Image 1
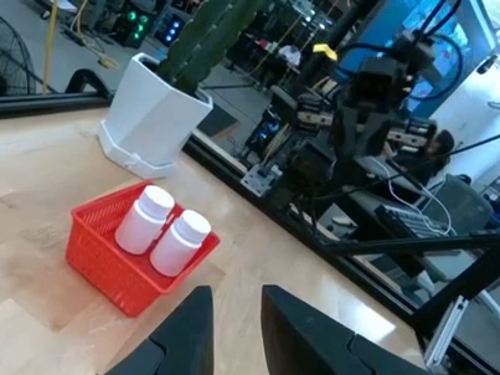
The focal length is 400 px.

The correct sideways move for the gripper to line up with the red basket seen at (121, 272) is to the left.
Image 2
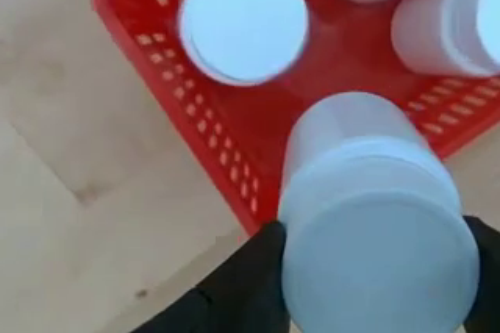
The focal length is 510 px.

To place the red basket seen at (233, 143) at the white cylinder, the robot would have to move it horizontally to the right in the image.
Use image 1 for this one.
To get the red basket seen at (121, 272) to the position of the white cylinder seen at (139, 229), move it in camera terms 6 millimeters to the right, 38 millimeters up and 73 millimeters forward.
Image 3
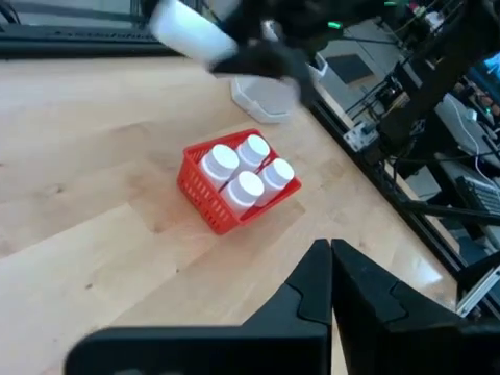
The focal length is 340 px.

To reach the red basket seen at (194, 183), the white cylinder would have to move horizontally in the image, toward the left.
